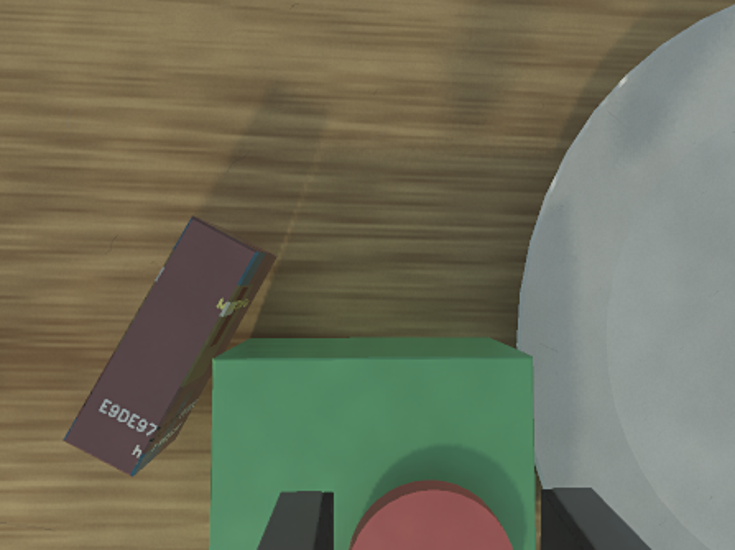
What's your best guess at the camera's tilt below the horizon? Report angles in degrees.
89
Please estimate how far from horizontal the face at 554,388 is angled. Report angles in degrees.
23
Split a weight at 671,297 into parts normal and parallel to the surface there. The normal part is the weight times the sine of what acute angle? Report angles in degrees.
90
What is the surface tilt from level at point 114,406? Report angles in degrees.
0
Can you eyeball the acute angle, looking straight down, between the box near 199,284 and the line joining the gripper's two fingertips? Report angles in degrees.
62
